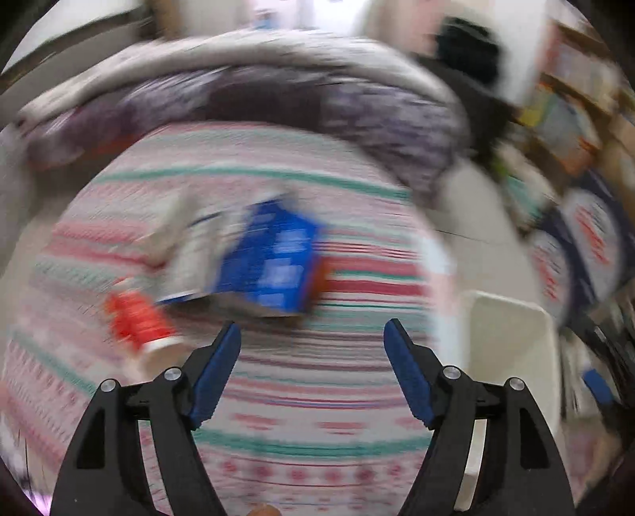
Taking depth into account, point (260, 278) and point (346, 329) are 93 mm apart.
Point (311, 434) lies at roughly 169 mm from the camera.
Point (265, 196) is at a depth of 298 mm.
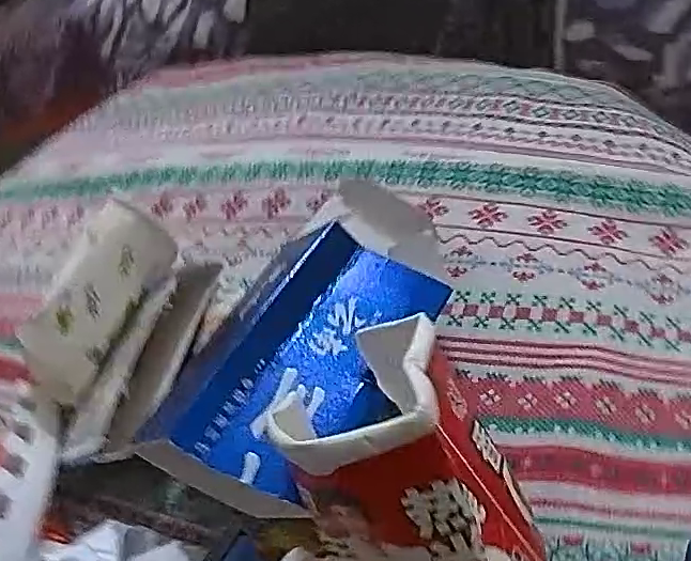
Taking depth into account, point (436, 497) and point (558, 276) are 157 mm apart.
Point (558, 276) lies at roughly 272 mm from the camera.
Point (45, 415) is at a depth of 278 mm.
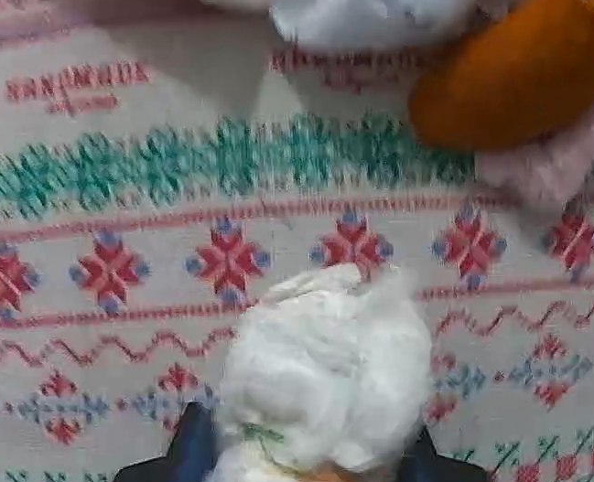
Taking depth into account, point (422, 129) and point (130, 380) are 86 mm apart.
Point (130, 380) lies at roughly 117 mm from the camera.
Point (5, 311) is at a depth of 116 mm.
